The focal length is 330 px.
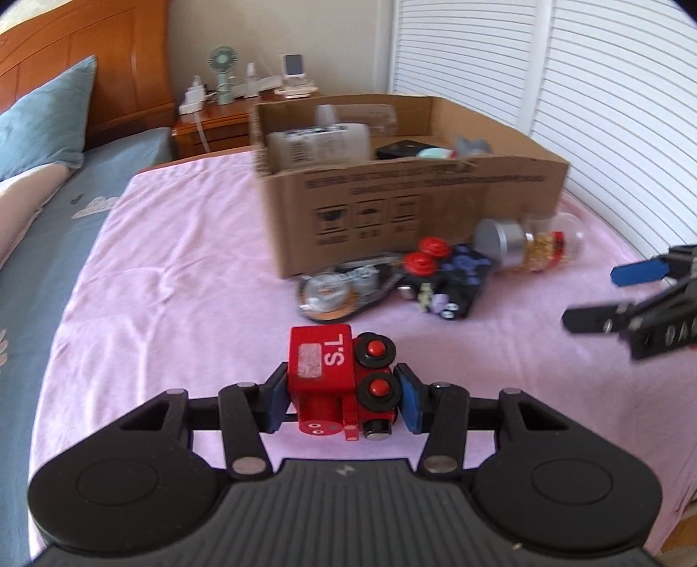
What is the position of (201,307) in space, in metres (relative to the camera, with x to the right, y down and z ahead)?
(-0.093, 0.009, 0.198)

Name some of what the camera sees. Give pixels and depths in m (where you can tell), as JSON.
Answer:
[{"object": "black toy", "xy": [449, 279], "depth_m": 0.185}, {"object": "pink sheet", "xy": [174, 271], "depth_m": 0.222}, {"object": "red toy train", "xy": [342, 384], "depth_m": 0.126}, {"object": "tape dispenser", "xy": [344, 288], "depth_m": 0.195}, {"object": "clear jar", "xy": [527, 247]}, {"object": "cardboard box", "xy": [392, 192], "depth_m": 0.188}]

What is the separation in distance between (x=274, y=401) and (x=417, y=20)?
1.24m

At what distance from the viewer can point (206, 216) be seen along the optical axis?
275 mm

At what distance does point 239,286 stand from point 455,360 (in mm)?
146

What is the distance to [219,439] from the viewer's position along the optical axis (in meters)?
0.14

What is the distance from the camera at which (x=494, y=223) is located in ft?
0.66

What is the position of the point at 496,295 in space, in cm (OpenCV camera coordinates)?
(10.6, 0.2, 20.9)

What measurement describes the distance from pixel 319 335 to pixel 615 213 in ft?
1.92

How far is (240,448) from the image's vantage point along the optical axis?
0.216 ft

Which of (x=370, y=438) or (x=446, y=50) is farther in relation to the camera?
(x=446, y=50)

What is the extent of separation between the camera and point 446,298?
0.18 m

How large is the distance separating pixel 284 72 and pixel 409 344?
1.04 metres

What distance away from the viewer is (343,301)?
0.19 metres

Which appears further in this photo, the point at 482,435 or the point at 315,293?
the point at 315,293

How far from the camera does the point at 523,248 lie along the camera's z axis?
19.9cm

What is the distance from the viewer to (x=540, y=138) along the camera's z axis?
0.53 meters

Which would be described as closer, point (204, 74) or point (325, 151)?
point (325, 151)
